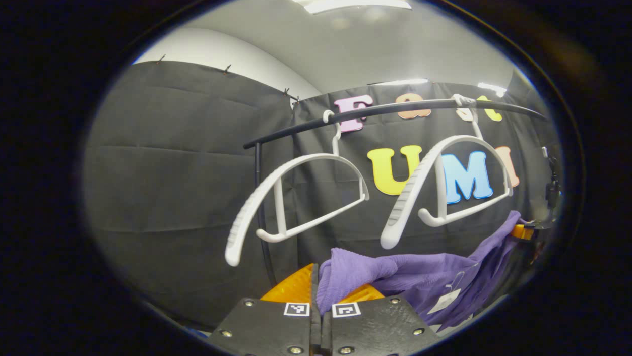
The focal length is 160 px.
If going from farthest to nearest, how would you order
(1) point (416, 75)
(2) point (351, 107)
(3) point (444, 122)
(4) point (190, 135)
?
(1) point (416, 75), (2) point (351, 107), (3) point (444, 122), (4) point (190, 135)

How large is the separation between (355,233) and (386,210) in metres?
0.221

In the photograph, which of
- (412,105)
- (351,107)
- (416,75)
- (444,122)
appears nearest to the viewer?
(412,105)

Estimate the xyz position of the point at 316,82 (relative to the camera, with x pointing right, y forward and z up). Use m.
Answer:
(0.009, 2.361, 1.895)

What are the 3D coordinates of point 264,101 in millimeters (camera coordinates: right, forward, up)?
(-376, 1021, 638)

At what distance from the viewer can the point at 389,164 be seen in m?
0.854

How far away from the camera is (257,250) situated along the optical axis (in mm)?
792

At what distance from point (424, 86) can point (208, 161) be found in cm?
151.0

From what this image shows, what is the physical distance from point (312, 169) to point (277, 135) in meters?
0.646

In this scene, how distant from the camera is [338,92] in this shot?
3.583ft

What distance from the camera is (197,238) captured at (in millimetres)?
570

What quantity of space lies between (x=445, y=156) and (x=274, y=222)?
1.092 meters

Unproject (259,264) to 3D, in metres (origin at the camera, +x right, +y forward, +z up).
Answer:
(-0.332, 0.772, -0.569)

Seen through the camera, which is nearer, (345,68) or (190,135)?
(190,135)

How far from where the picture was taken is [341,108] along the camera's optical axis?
1.040m

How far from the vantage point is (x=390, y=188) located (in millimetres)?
824

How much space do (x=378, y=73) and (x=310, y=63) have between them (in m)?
1.140

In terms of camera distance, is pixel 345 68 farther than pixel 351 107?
Yes

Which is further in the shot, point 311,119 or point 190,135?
point 311,119

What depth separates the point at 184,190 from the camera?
1.853 ft

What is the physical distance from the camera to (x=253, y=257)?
761 mm

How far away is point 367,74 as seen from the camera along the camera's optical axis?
2092mm

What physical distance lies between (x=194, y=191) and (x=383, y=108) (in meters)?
0.812
